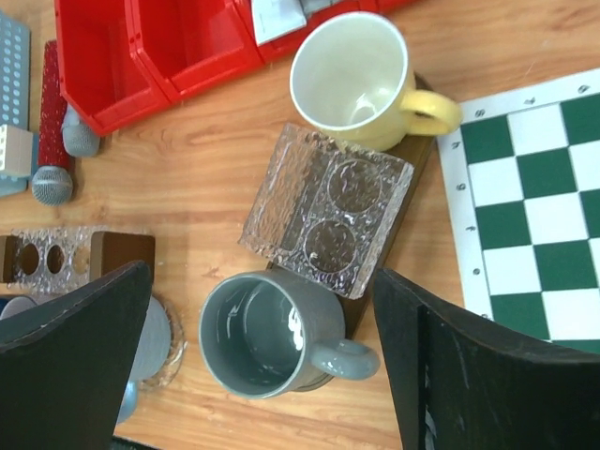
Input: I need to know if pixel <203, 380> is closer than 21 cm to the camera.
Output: No.
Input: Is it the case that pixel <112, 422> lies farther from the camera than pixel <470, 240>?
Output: No.
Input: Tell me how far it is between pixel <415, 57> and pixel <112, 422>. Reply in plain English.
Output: Pixel <415, 57> and pixel <112, 422> are 38.0 cm apart.
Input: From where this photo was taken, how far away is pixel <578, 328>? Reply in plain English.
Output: Pixel <578, 328> has a depth from the camera of 31.4 cm.
